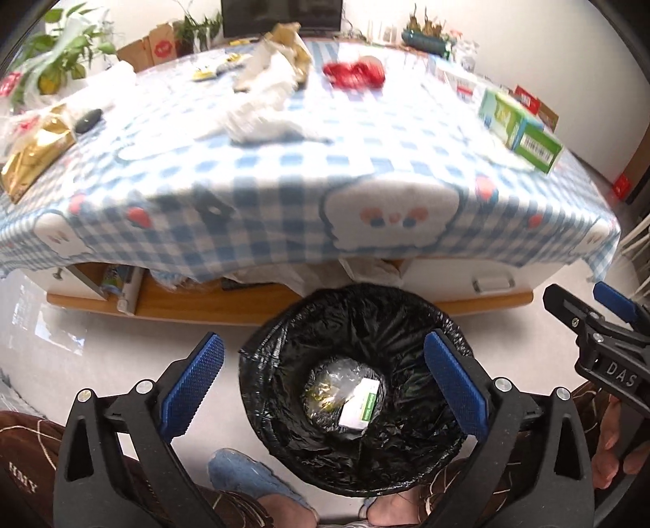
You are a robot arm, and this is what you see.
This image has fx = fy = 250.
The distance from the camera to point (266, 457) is 408 mm.
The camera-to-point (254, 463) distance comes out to 381 mm.
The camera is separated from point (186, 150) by 159 mm.
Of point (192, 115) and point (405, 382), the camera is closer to point (192, 115).
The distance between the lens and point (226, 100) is 210 mm.
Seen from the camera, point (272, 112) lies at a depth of 144 mm.
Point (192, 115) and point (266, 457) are 600 mm apart.
